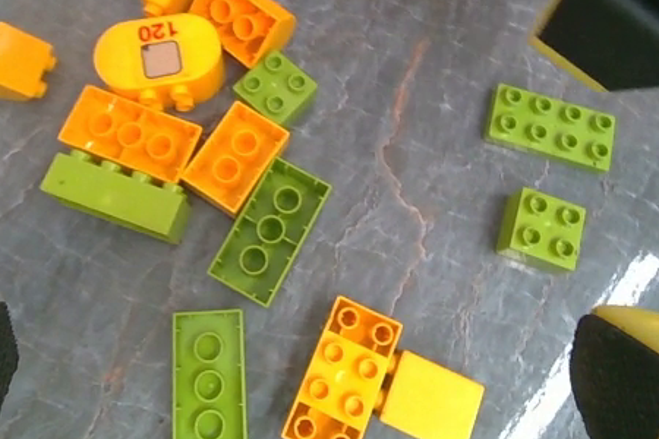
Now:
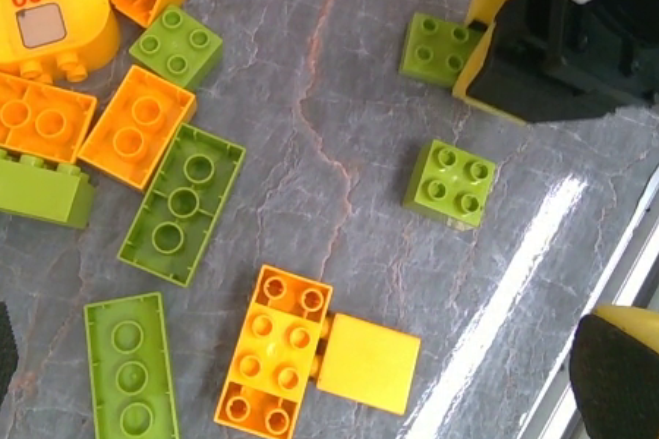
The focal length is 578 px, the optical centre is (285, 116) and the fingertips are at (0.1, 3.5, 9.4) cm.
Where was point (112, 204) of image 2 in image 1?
[204, 224]
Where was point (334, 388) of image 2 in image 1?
[396, 423]
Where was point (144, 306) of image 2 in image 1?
[226, 321]
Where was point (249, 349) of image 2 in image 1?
[320, 372]
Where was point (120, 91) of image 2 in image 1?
[223, 123]
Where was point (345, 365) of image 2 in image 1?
[408, 401]
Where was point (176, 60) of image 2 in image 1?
[275, 100]
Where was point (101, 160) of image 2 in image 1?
[201, 183]
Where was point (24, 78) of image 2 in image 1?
[141, 104]
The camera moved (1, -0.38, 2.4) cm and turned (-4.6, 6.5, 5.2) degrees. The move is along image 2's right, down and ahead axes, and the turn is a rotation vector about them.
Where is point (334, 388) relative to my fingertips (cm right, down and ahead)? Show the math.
Match in image 1: (396, 423)
Lens distortion: small
With the camera's turn undone = (396, 423) rotated by (4.6, -6.5, -5.2) degrees = (350, 354)
Disparity in y = 354 - 388 = -34 px
Pixels from centre = 354 - 116 = 238 px
Depth = (focal length × move down - pixels from centre × move ahead) / disparity = (578 × (-0.38) - 238 × 2.4) / (-34) = (-219.64 - 571.2) / (-34) = -790.84 / (-34) = 23.3 cm
Right of the camera = (x - centre x) × depth / focal length = (334 - 285) × 23.3 / 578 = 2.0 cm
Down from the camera = (y - centre y) × depth / focal length = (388 - 116) × 23.3 / 578 = 11.0 cm
Offset = (right, down, depth) - fingertips = (2.0, 11.0, 23.3) - (0.1, 3.5, 9.4) = (1.9, 7.5, 13.9) cm
Between the fingers? no
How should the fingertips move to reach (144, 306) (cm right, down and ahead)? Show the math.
Match in image 1: (226, 321)
Lens distortion: small
With the camera's turn undone = (226, 321) rotated by (4.6, -6.5, -5.2) degrees = (178, 280)
Disparity in x = 178 - 144 = 34 px
Pixels from centre = 178 - 285 = -107 px
Depth = (focal length × move right - pixels from centre × move ahead) / disparity = (578 × 1 - (-107) × 2.4) / 34 = (578 - (-256.8)) / 34 = 834.8 / 34 = 24.6 cm
Right of the camera = (x - centre x) × depth / focal length = (144 - 285) × 24.6 / 578 = -6.0 cm
Down from the camera = (y - centre y) × depth / focal length = (306 - 116) × 24.6 / 578 = 8.1 cm
Offset = (right, down, depth) - fingertips = (-6.0, 8.1, 24.6) - (0.1, 3.5, 9.4) = (-6.1, 4.6, 15.2) cm
Between the fingers? no
